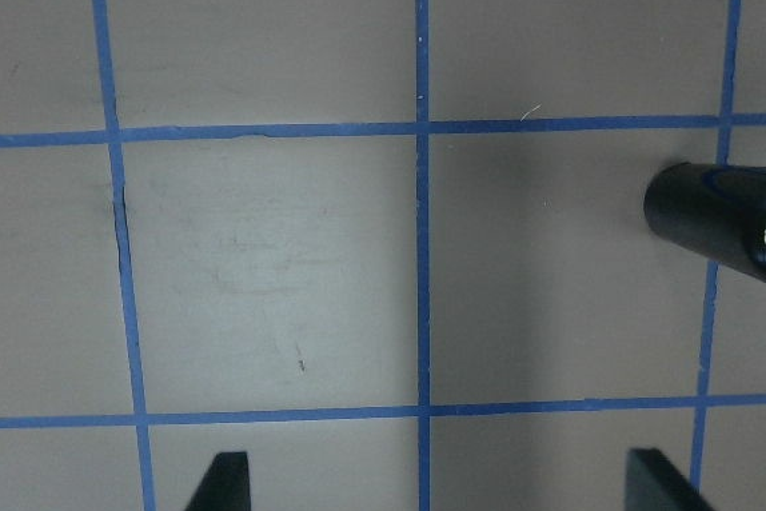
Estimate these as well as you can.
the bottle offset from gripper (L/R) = Right: 197 mm.
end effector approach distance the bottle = 206 mm.
